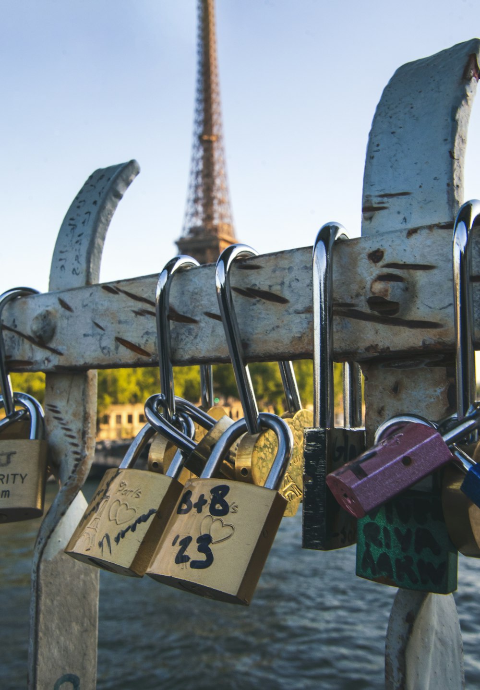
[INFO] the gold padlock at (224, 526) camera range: 32.8cm
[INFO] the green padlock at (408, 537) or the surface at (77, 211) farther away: the surface at (77, 211)
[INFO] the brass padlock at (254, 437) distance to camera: 34.9cm
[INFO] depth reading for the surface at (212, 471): 35.2cm
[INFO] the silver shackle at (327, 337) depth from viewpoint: 32.9cm
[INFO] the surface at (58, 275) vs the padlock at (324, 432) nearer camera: the padlock at (324, 432)
